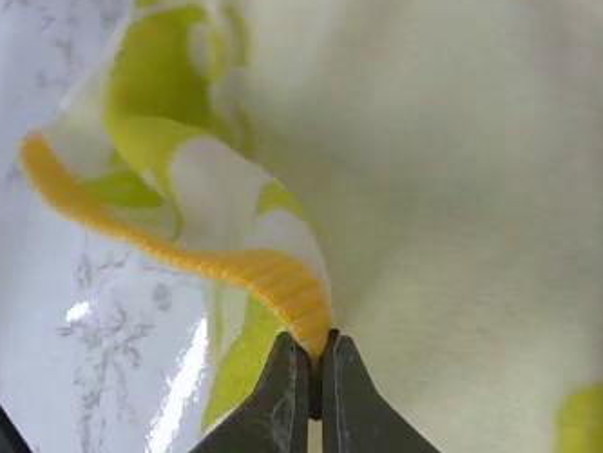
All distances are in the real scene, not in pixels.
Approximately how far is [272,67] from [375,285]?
0.295ft

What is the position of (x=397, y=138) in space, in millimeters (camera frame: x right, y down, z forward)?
(32, -29, 237)

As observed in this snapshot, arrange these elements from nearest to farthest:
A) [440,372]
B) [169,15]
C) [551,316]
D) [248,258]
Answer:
[248,258], [551,316], [440,372], [169,15]

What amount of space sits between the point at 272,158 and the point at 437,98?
0.073 metres

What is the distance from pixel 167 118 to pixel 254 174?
67 mm

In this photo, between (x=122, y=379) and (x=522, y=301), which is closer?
(x=522, y=301)

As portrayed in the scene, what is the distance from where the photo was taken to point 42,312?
0.398 meters

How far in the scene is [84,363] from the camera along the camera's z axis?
37.7cm

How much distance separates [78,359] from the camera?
0.380 m

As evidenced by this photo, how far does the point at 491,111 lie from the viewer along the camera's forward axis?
214 mm

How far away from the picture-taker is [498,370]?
222 millimetres

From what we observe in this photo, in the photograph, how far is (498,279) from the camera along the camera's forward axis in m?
0.218

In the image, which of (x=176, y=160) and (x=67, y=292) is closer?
(x=176, y=160)

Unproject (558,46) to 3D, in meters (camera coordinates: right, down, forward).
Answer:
(0.073, -0.051, 0.198)

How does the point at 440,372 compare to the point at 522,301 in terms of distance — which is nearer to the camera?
the point at 522,301

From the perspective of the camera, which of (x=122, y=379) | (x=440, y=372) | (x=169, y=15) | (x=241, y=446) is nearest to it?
(x=241, y=446)

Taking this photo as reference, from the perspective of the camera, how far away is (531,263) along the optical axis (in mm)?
211

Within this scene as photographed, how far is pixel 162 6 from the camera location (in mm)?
283

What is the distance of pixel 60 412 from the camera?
399 mm

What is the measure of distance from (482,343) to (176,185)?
10.9 centimetres

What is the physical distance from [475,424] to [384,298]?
5.2 centimetres

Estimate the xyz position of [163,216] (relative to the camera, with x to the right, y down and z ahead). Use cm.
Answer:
(-4.1, -0.3, 21.7)

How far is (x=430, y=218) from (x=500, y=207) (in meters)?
0.025
